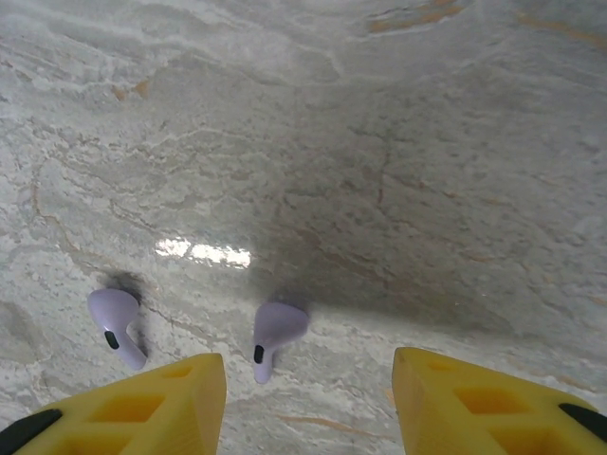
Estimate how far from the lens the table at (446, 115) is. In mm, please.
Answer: 95 mm
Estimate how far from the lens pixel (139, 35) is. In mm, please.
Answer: 102 mm
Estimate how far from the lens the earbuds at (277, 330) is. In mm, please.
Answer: 112 mm
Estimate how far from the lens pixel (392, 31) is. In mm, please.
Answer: 91 mm
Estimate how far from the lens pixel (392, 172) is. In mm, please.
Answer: 101 mm
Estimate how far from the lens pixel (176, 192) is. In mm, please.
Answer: 114 mm
